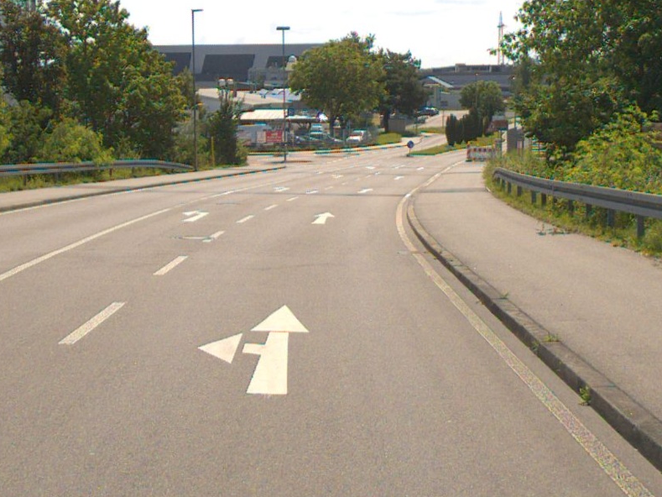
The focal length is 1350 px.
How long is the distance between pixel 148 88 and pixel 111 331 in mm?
57137

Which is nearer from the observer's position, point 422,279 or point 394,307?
point 394,307

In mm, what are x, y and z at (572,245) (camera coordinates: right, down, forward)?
(3363, -49, 18979)

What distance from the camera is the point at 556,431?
24.7ft

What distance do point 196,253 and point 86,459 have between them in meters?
12.7

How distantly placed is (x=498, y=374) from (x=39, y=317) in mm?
4570

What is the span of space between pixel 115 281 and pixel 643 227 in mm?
8208

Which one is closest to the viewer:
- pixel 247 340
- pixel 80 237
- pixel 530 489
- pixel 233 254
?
pixel 530 489

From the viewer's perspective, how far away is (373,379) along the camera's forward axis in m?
9.09

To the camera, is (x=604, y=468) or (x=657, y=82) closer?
(x=604, y=468)

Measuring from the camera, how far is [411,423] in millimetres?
7667

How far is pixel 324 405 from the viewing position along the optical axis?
8136 mm

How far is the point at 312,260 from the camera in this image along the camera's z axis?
727 inches

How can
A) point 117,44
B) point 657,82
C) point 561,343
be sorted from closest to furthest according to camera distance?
point 561,343 → point 657,82 → point 117,44

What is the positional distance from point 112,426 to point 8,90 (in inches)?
1893

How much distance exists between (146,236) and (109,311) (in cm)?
1002

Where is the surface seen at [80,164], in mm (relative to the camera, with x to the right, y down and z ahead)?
(-9539, -3058, 51344)

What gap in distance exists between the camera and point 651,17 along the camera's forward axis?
33943mm

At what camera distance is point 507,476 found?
6495 mm

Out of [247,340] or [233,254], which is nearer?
[247,340]

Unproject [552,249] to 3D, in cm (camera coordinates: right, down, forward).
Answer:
(300, 1, 1841)

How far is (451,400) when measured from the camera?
8.46m

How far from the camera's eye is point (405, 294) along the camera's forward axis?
47.0 ft
